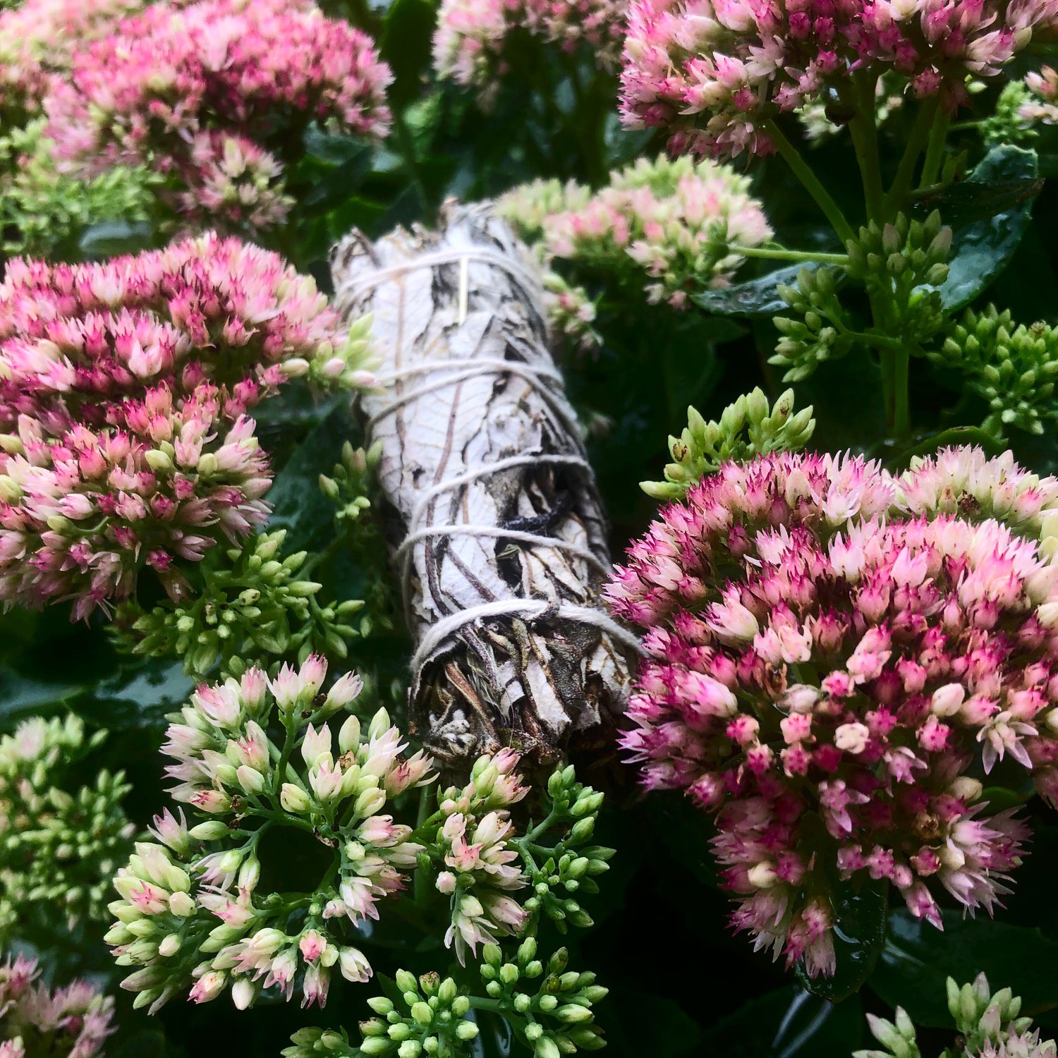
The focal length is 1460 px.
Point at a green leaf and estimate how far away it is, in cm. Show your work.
Location: (987, 220)
Edge pixels: (951, 309), (1017, 148)
Span in the image = √((1017 - 951)² + (309 - 148)²) = 174 px
Physical span ≈ 3.2 cm
Distance = focal length · physical span / span in the image = 1460 · 3.2 / 174 = 26.9 cm
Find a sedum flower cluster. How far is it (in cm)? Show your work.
Location: (357, 859)
Edge pixels: (137, 850), (606, 863)
Span in the image = √((606 - 137)² + (863 - 850)²) = 469 px
Physical span ≈ 7.7 cm
Distance = focal length · physical span / span in the image = 1460 · 7.7 / 469 = 24.0 cm
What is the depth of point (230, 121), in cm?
33.3
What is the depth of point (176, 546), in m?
0.258
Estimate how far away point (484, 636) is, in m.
0.256
